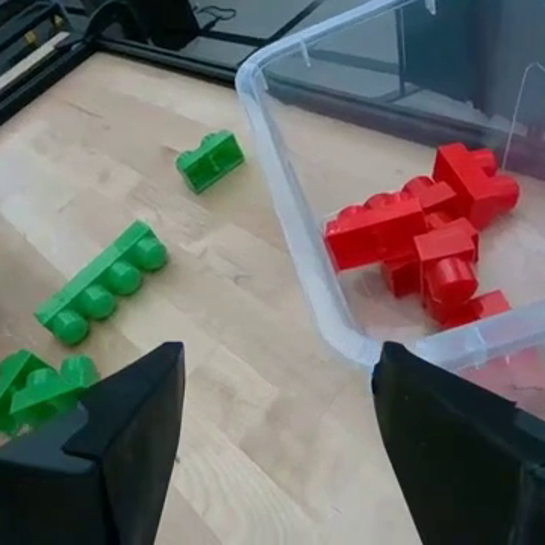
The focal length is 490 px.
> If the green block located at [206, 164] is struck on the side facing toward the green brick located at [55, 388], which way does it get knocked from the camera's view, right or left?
right
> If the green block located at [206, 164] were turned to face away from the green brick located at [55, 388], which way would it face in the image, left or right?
right
